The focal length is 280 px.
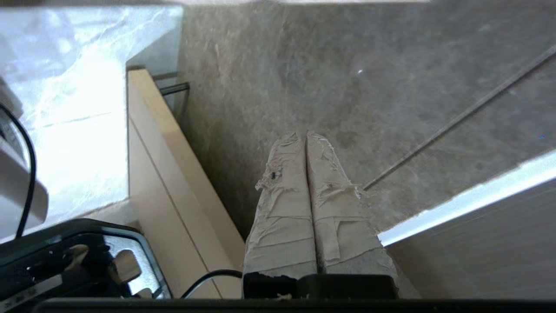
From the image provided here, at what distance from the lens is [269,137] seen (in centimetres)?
48.0

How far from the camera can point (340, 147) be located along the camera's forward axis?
1.214ft
